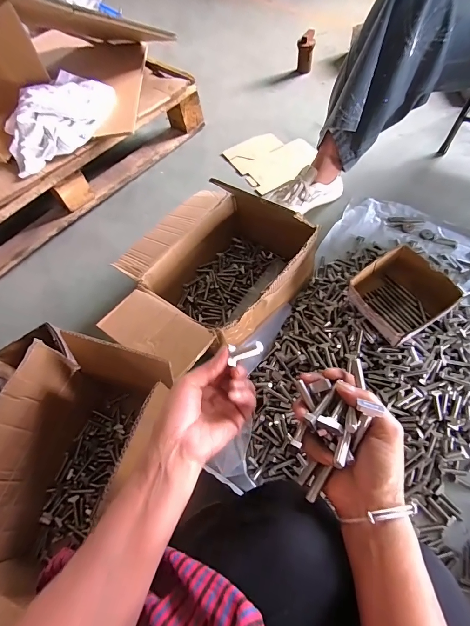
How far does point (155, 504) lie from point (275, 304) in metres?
0.492

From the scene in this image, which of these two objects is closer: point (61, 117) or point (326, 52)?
point (61, 117)

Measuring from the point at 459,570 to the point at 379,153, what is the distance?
1.049 meters

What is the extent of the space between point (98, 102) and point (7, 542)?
108.4cm

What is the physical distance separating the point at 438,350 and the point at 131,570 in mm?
645

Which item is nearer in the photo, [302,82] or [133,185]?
[133,185]

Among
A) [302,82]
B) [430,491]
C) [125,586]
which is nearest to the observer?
[125,586]

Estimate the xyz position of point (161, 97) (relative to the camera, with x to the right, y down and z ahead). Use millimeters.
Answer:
(-236, -694, 1030)

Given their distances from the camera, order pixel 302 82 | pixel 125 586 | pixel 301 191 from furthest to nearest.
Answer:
pixel 302 82, pixel 301 191, pixel 125 586

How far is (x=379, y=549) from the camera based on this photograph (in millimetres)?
244

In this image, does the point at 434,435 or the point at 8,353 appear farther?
the point at 8,353

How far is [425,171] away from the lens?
0.948 m

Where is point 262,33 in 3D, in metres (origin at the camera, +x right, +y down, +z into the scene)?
(0.128, -1.293, 1.482)

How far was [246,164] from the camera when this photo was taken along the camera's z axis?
1090 mm

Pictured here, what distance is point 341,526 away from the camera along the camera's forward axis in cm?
27.2

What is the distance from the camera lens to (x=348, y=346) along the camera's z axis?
0.667 m

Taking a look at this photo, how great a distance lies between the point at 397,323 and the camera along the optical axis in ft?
2.045

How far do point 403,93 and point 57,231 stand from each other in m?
1.012

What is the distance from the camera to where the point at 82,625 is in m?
0.231

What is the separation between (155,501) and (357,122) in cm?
78.1

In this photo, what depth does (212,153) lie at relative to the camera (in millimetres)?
1131

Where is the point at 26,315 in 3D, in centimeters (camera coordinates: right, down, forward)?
(-60.3, 0.7, 92.8)

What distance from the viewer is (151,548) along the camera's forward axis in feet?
0.857
